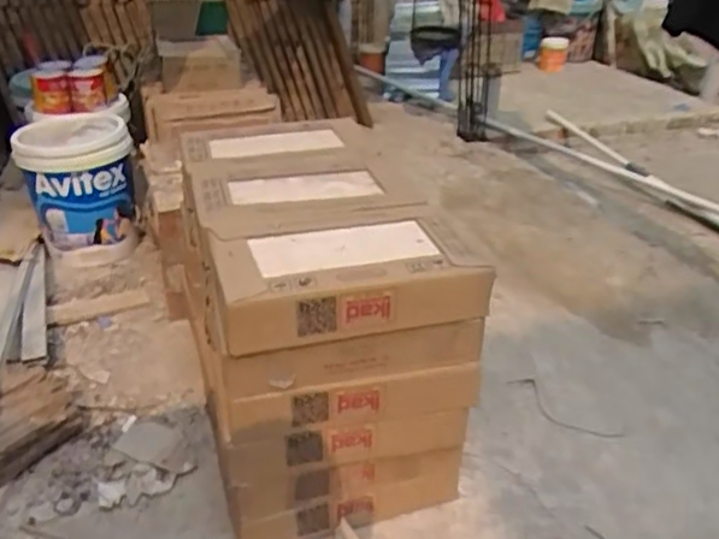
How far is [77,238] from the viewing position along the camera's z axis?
84.37 inches

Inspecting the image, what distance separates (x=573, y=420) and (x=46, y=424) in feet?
3.692

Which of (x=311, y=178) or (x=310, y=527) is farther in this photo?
(x=311, y=178)

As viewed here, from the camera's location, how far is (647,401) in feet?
5.321

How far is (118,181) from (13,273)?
0.417 meters

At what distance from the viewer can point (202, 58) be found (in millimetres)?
2422

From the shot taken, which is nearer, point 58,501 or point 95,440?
point 58,501

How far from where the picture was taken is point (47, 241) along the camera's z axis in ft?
7.220

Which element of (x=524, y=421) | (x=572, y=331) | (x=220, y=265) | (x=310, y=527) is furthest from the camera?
(x=572, y=331)

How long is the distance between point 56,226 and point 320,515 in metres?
1.349

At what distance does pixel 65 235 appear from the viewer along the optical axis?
7.024ft

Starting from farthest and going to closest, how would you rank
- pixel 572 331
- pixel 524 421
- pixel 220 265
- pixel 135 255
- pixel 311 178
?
pixel 135 255
pixel 572 331
pixel 524 421
pixel 311 178
pixel 220 265

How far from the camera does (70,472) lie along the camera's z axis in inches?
56.48

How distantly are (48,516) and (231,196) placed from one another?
0.702 m

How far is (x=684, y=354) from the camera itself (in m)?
1.808

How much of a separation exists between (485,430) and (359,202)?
0.633m

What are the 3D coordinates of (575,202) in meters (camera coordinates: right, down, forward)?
(0.849, -0.263, 2.780)

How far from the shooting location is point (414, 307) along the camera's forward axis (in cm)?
109.3

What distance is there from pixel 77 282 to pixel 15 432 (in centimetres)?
76.0

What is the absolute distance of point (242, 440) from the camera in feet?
3.697

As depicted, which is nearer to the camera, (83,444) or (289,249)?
(289,249)

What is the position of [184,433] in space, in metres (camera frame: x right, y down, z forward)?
(-0.374, 0.352, 1.513)

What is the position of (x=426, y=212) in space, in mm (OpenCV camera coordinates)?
(122, -103, 1276)
